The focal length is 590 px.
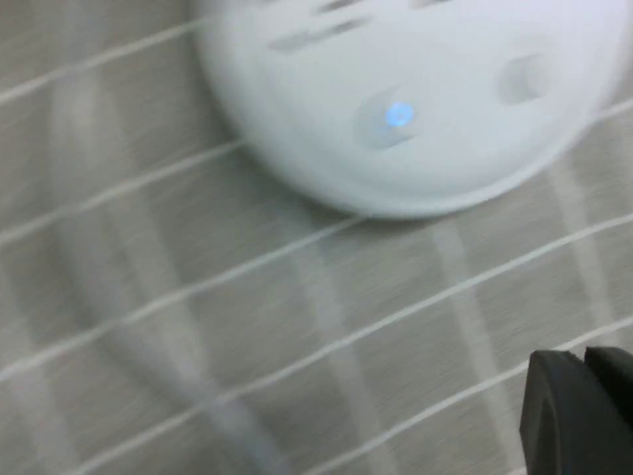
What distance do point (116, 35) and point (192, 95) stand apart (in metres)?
0.03

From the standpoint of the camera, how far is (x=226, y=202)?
20.0cm

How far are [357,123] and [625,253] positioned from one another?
4.71 inches

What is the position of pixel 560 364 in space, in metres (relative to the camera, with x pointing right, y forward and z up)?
(0.044, 0.105, -0.023)

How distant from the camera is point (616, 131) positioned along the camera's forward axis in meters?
0.22

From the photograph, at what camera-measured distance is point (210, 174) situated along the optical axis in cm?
19.8

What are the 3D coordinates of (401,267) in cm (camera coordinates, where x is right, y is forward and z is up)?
(3.0, 21.1, -1.1)

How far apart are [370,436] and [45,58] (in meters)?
0.17

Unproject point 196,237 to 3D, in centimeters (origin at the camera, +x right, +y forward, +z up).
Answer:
(-3.9, 20.0, 0.0)

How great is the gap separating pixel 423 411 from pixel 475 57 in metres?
0.13

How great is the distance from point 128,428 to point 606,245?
18.5 centimetres

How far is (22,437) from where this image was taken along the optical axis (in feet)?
0.66

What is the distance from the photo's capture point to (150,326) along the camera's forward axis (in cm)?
20.1

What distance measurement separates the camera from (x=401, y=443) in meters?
0.22

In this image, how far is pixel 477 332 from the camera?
0.22 metres

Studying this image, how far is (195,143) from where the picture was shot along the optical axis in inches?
7.75

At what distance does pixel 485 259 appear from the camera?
0.22 meters

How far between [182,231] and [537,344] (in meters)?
0.14
